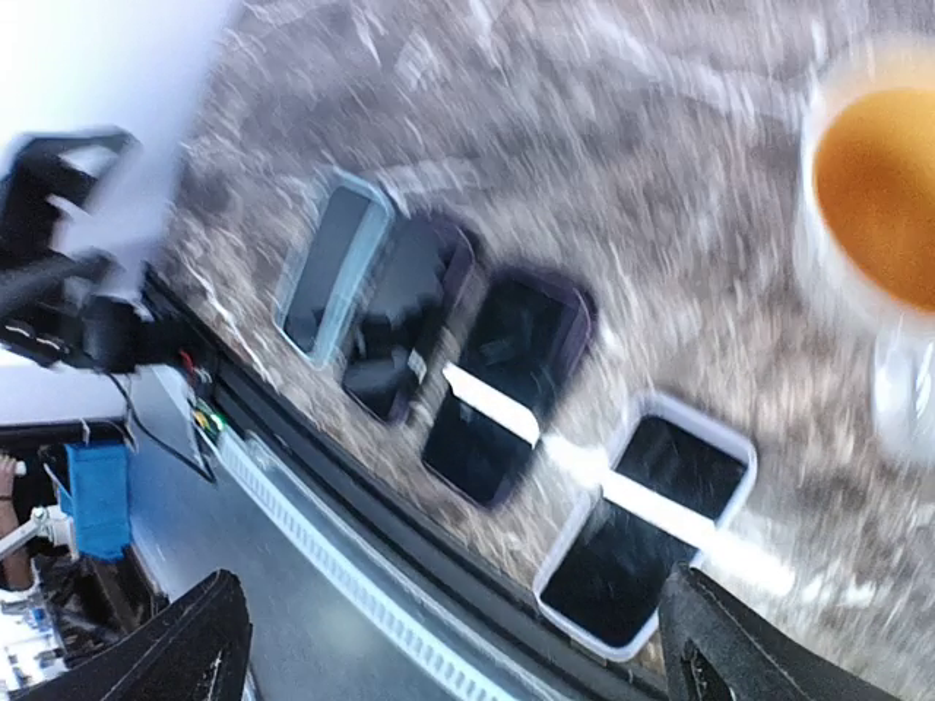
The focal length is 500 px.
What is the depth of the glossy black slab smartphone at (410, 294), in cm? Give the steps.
Real size: about 15.2 cm
Edges: (362, 405), (445, 216)
Size in the image = sqrt((445 - 362)^2 + (405 - 216)^2) = 206 px
Distance from the camera = focal length * real size / size in the image = 500 * 15.2 / 206 = 36.9 cm
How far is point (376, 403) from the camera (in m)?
0.366
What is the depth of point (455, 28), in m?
0.331
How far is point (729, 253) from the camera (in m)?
0.230
